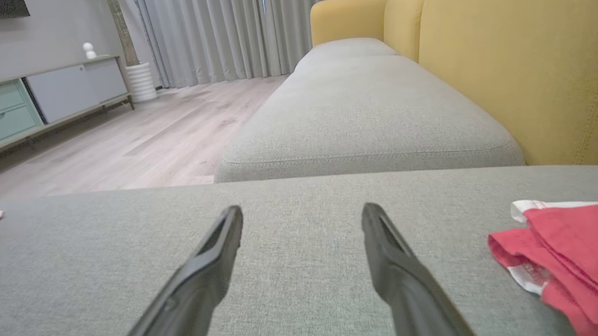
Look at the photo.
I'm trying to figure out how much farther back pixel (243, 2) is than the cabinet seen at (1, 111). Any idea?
~1.57 m
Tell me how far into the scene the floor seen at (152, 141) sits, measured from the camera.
~1.86 m
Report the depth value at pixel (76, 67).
~2.21 m
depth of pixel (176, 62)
~3.62 m
